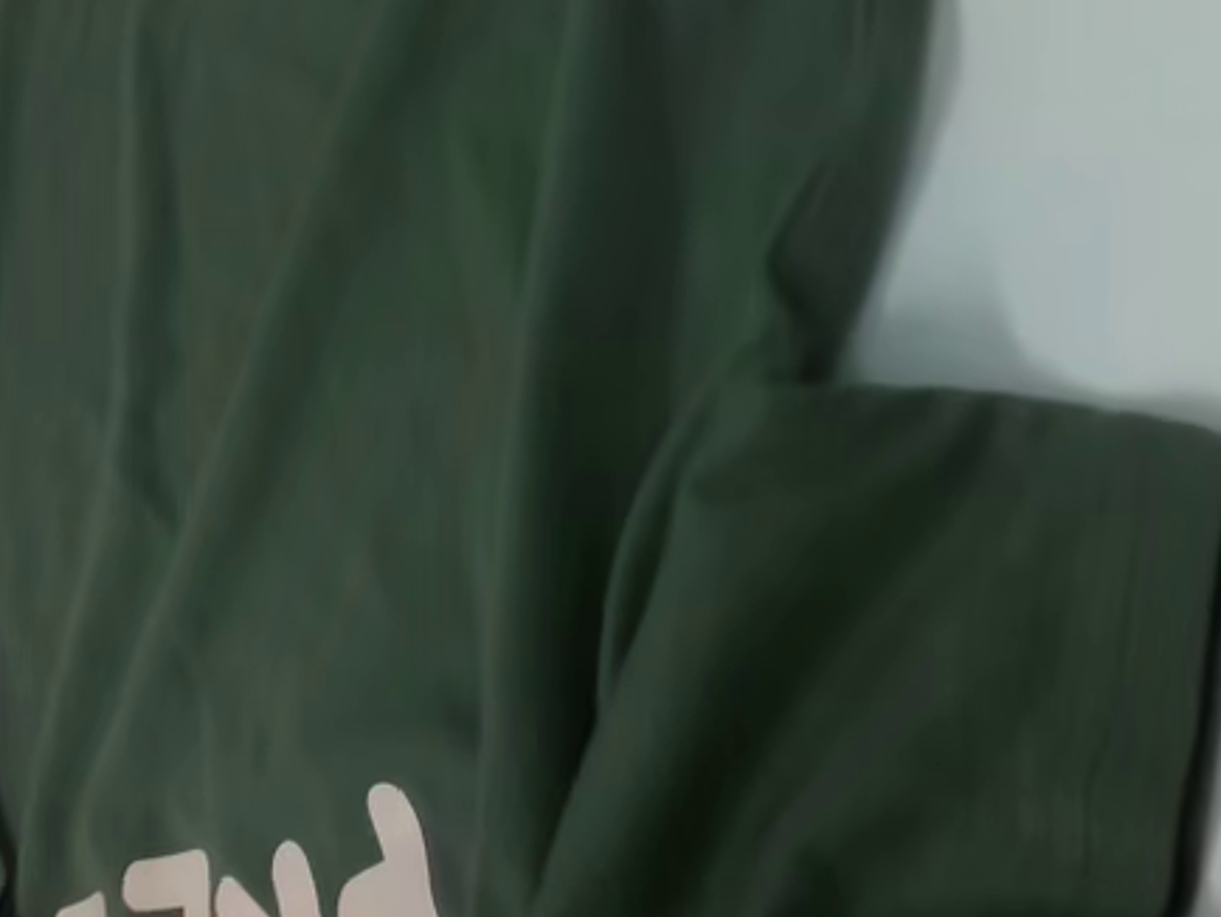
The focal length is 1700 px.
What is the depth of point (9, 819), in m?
0.465
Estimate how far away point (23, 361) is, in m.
0.494
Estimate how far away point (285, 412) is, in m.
0.392
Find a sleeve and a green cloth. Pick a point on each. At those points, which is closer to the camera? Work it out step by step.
Sleeve: pixel (870, 834), depth ≈ 26.2 cm
Green cloth: pixel (375, 679), depth ≈ 35.7 cm
Compare the depths: 26.2 < 35.7
Closer to the camera: sleeve
